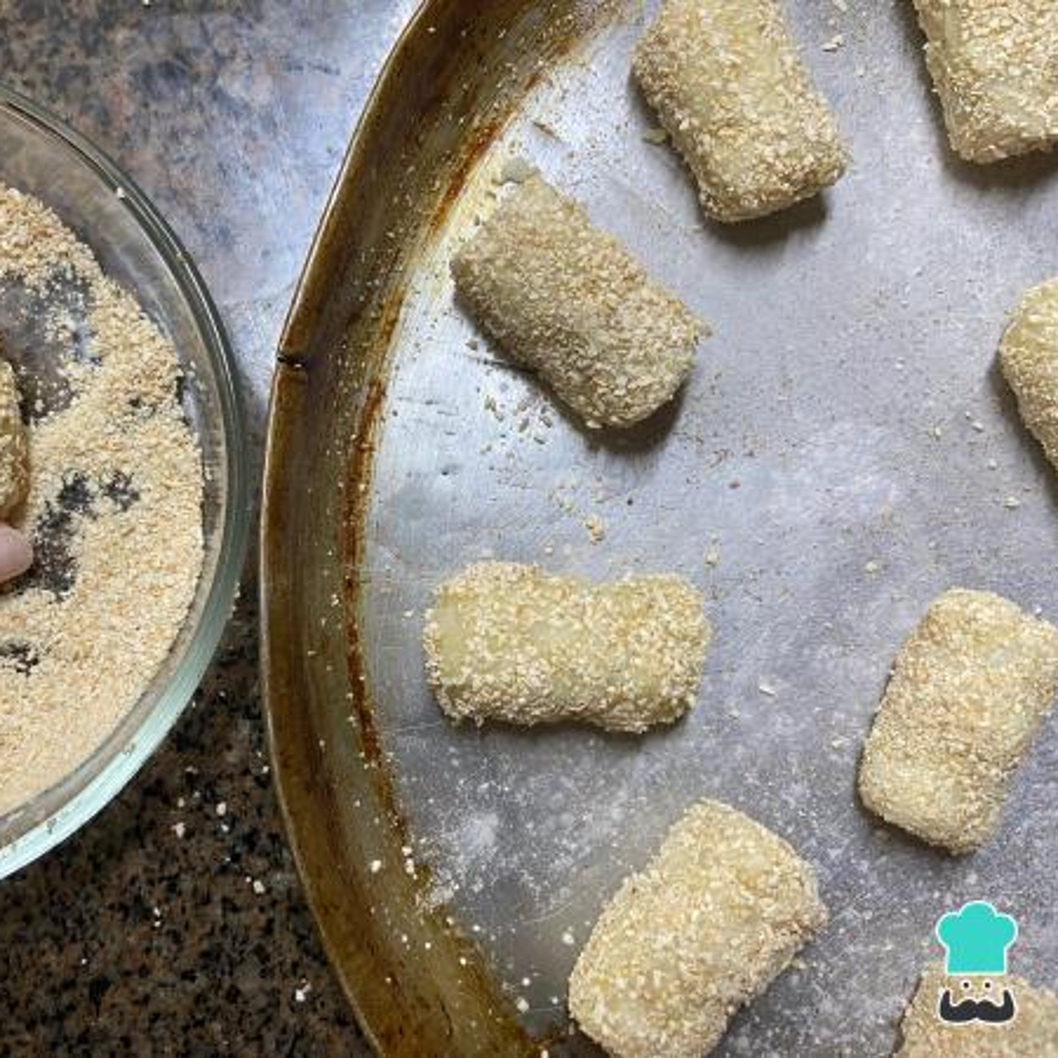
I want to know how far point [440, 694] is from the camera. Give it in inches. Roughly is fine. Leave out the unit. 16
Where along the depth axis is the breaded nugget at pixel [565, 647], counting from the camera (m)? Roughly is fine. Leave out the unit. 0.41
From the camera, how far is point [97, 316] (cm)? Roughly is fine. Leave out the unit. 42
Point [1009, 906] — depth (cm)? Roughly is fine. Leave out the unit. 42
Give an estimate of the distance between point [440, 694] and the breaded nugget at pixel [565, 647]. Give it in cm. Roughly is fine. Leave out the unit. 3
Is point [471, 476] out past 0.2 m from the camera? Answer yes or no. yes
